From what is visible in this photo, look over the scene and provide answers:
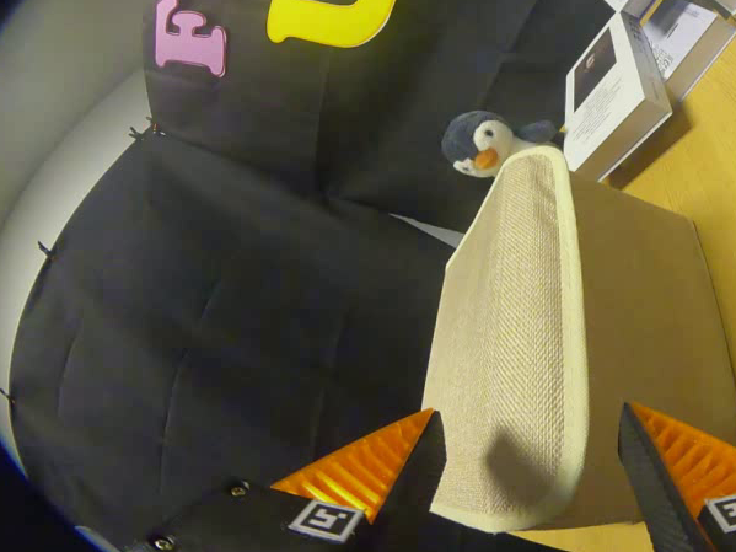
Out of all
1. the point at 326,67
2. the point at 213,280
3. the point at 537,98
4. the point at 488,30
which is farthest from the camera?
the point at 213,280

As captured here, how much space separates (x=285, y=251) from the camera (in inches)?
43.34

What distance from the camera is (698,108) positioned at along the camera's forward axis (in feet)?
0.894

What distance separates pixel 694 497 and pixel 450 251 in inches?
45.61

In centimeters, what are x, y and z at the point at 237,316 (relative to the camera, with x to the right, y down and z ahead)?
(-33.6, 11.4, 97.9)

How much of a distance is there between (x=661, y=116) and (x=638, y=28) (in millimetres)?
250

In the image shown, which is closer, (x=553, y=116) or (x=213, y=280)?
(x=553, y=116)

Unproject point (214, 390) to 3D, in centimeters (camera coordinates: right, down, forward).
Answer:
(-38.4, 29.4, 86.8)

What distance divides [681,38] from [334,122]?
0.871 meters

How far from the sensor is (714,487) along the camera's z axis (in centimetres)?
5.8

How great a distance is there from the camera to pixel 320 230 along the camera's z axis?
3.793 ft

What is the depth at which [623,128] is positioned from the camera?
32.1 cm

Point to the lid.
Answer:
(516, 338)

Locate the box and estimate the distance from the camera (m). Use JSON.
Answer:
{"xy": [651, 315], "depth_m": 0.191}

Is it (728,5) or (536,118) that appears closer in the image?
(728,5)

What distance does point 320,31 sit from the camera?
30.73 inches

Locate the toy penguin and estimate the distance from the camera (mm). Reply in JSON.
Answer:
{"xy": [482, 144], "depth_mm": 509}

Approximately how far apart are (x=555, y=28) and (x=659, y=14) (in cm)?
31.1

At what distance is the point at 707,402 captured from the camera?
167 mm

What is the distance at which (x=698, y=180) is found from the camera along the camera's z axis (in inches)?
10.55
